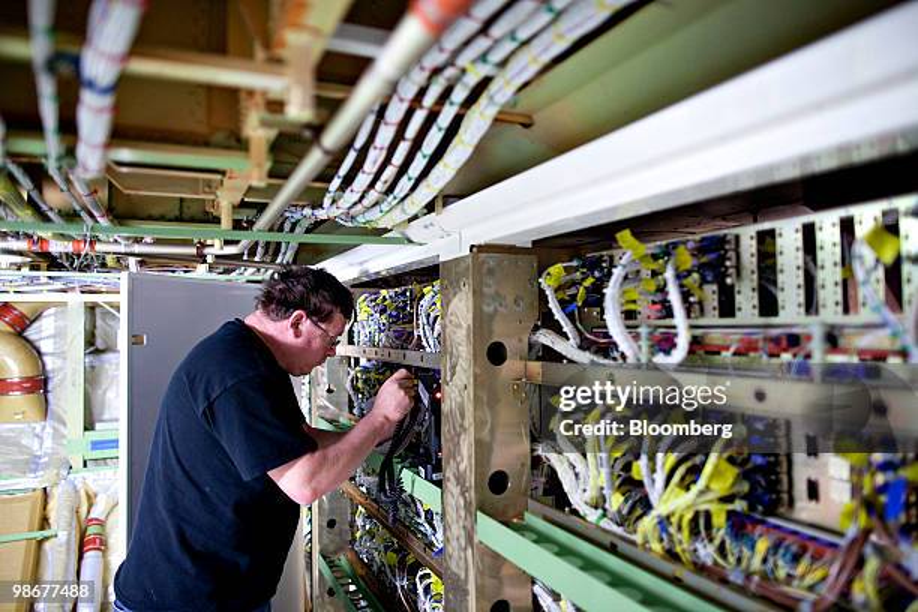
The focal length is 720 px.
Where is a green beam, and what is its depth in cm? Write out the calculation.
Location: (144, 153)
Edge pixels: (6, 144), (246, 162)
Size in the image = sqrt((246 - 6)^2 + (162 - 144)^2) = 241 px
Physical size ≈ 75.0 cm
Depth = focal length * physical size / size in the image = 720 * 75.0 / 241 = 224.1 cm
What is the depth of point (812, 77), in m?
1.67
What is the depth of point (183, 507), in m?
3.27
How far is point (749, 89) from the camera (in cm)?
178.1
